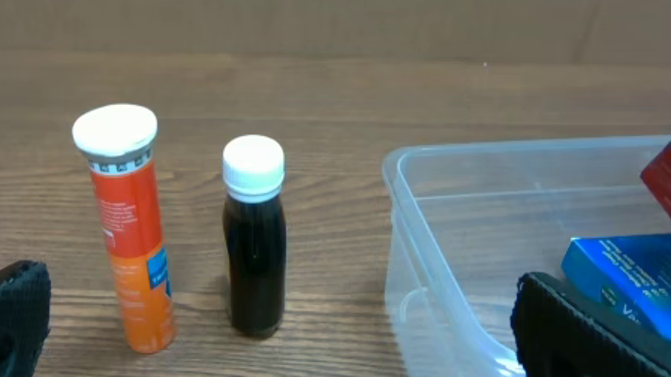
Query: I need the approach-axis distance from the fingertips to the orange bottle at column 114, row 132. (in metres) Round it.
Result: About 0.11 m.
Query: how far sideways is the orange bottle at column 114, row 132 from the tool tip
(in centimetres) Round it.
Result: 7 cm left.
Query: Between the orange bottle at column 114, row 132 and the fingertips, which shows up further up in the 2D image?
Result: The orange bottle at column 114, row 132.
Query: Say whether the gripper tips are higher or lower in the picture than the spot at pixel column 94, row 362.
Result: Higher.
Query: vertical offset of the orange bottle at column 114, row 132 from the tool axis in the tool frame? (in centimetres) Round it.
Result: 2 cm down.
